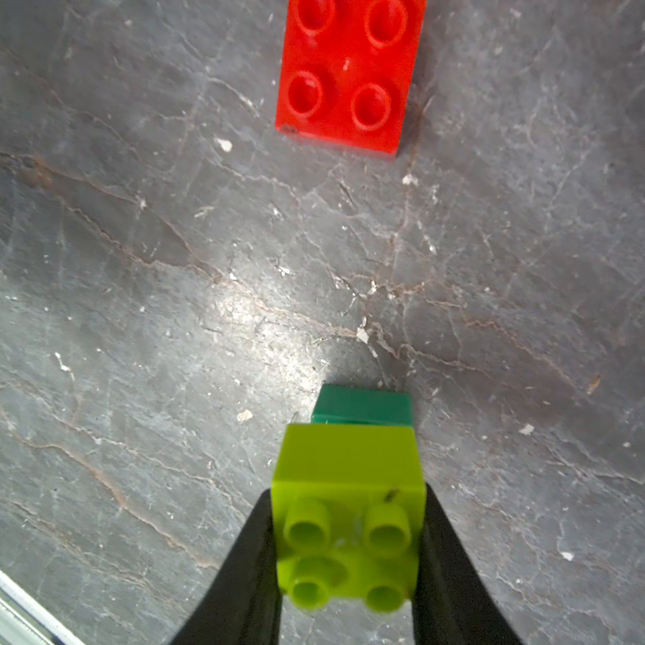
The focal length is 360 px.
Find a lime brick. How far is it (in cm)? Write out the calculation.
Location: (348, 485)
Opposite edges: (273, 515), (423, 519)
Size in pixels = √((423 − 273)² + (519 − 515)²) = 150 px
Actual size ≈ 3.2 cm
Distance from the camera = focal length × actual size / size in pixels = 360 × 3.2 / 150 = 7.7 cm
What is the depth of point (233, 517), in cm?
15.0
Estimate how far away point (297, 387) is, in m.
0.131
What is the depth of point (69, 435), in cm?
15.0
